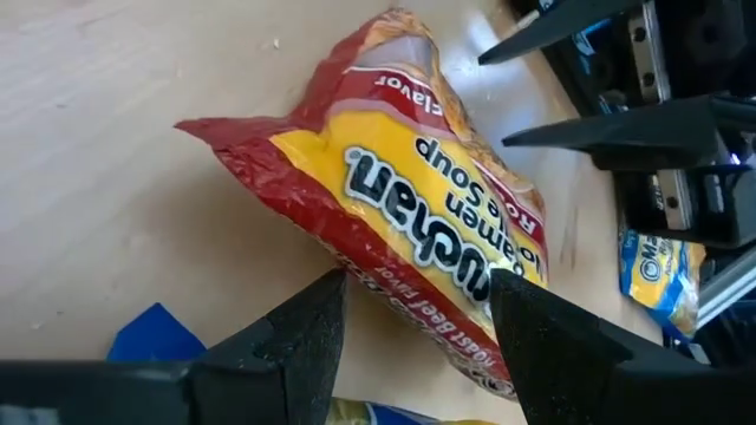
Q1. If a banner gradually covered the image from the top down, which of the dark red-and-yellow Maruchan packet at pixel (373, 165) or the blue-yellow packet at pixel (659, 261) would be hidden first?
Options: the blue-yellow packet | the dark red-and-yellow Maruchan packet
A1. the dark red-and-yellow Maruchan packet

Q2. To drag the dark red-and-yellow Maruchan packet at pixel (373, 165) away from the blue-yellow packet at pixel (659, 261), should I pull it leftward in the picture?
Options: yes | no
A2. yes

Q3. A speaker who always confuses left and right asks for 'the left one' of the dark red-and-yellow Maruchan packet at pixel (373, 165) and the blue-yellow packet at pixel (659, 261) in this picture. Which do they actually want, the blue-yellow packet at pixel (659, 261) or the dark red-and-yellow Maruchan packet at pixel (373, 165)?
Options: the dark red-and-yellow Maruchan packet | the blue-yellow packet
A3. the blue-yellow packet

